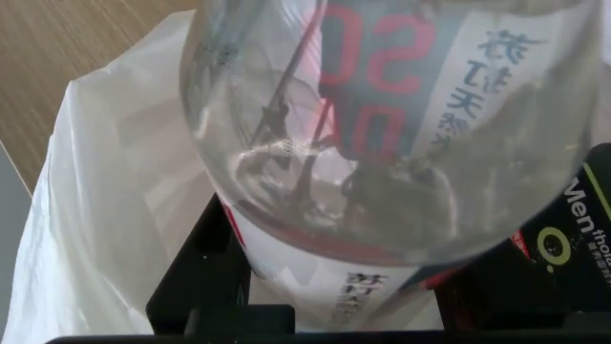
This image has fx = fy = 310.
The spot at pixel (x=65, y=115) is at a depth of 0.22 m.
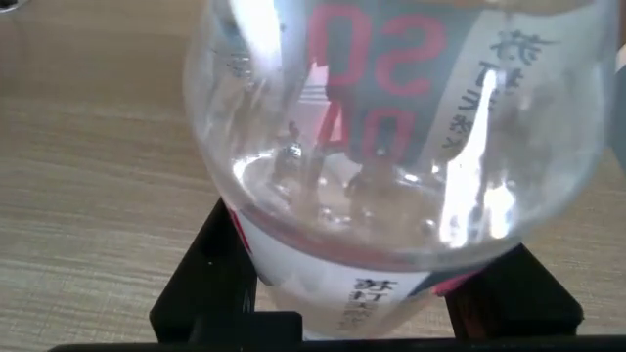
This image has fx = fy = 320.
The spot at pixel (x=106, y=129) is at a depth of 0.25 m.
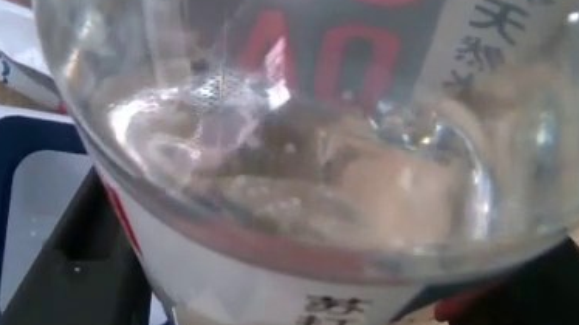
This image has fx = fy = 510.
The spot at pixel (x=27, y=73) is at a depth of 0.20 m.
